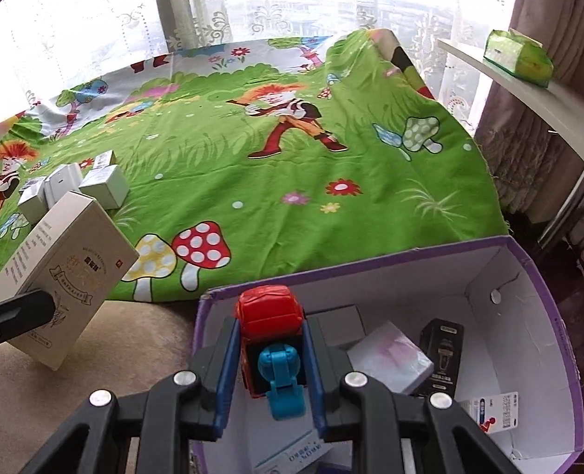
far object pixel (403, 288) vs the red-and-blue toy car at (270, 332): pixel (403, 288)
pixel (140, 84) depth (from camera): 54.8 centimeters
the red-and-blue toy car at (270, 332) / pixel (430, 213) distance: 20.1 centimeters
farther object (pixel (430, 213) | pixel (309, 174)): pixel (309, 174)
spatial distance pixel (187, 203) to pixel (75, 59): 67.2 centimeters
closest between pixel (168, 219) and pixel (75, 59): pixel (168, 219)
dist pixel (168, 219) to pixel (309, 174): 15.1 centimeters
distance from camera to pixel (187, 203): 27.6 centimeters
